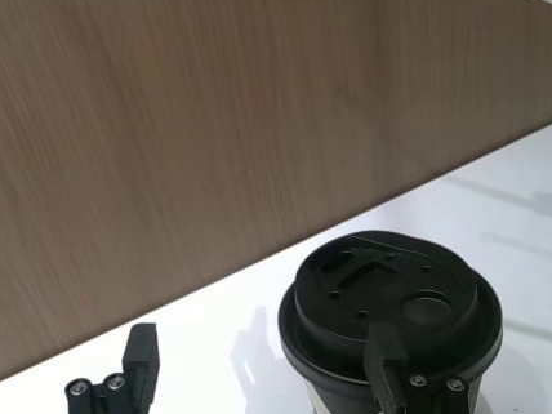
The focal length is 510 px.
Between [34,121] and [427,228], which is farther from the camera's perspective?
[427,228]

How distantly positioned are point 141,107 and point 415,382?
0.260 metres

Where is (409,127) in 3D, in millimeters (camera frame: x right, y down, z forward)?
(120, -72, 471)

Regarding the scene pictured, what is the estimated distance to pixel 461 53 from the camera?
0.468 metres

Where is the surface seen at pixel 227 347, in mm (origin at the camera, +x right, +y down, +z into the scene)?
(-34, 97, 346)

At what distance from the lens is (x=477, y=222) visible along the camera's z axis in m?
0.429

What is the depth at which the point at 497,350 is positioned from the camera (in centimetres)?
18.7

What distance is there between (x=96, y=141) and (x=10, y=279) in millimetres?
112

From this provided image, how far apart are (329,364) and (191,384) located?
0.165 metres

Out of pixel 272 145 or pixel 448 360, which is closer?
pixel 448 360

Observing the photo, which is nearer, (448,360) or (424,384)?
(424,384)

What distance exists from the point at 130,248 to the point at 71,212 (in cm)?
5.3

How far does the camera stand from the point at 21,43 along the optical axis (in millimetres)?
291

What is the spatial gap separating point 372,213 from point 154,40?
0.246m

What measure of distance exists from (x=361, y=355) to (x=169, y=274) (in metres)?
0.245

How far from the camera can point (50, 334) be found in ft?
1.194

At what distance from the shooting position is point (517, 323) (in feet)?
1.054

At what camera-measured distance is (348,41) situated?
1.329ft

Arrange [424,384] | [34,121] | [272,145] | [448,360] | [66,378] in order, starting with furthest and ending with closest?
[272,145] > [66,378] > [34,121] > [448,360] > [424,384]

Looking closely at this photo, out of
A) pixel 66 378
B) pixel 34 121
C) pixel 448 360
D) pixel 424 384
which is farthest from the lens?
pixel 66 378

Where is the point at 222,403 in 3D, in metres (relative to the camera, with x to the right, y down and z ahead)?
(-0.033, 0.120, 0.302)

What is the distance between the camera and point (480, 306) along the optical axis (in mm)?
193

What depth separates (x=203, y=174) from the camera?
383mm
